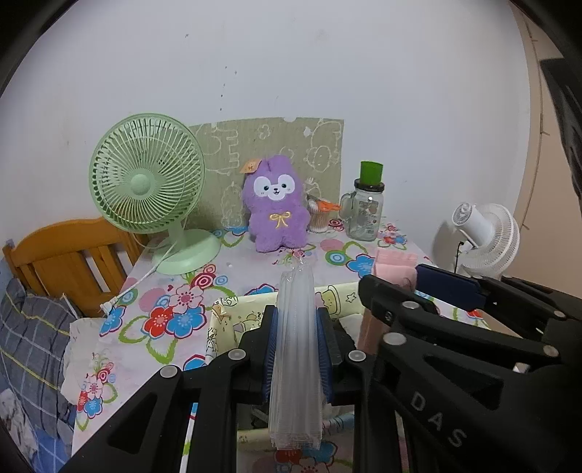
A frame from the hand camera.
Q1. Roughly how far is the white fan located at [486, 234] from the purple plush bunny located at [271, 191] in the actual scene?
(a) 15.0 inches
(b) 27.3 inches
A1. (b) 27.3 inches

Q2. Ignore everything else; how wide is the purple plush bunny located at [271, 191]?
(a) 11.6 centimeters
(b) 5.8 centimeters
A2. (a) 11.6 centimeters

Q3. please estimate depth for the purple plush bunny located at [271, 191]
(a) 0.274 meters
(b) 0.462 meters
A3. (b) 0.462 meters

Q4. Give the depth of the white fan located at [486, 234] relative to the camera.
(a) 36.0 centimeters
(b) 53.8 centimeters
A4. (b) 53.8 centimeters

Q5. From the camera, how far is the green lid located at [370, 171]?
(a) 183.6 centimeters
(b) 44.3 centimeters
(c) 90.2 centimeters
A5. (b) 44.3 centimeters

